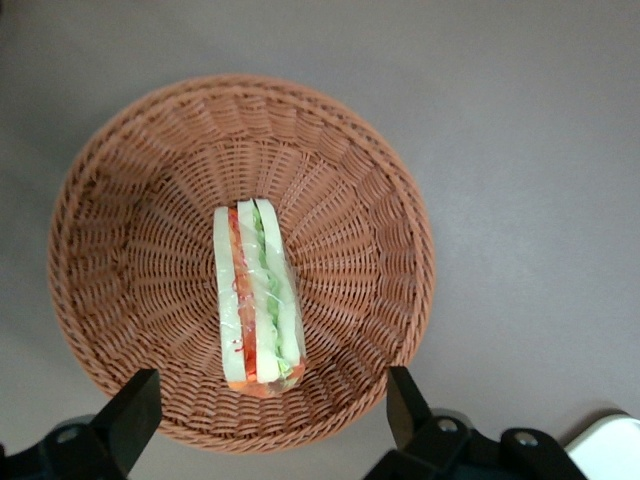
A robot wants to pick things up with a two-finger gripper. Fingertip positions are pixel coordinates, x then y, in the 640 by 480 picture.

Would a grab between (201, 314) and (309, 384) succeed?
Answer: Yes

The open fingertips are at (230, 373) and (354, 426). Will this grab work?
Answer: No

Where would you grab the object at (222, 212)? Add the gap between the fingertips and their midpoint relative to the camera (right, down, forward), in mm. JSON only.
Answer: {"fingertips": [[202, 362], [332, 330]], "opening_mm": 86, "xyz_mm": [-36, 64, 246]}

